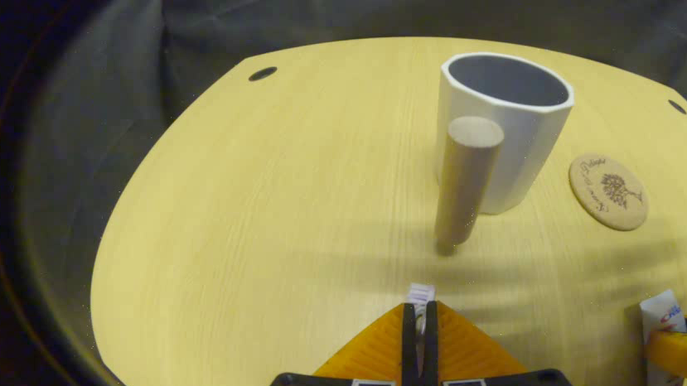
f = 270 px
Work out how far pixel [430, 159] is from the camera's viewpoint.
approx. 8.8 inches
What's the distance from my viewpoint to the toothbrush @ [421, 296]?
approx. 5.9 inches
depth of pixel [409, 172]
approx. 8.6 inches
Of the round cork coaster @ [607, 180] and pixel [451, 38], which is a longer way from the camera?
pixel [451, 38]
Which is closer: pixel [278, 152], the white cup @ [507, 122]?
the white cup @ [507, 122]
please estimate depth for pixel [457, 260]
approx. 6.3 inches
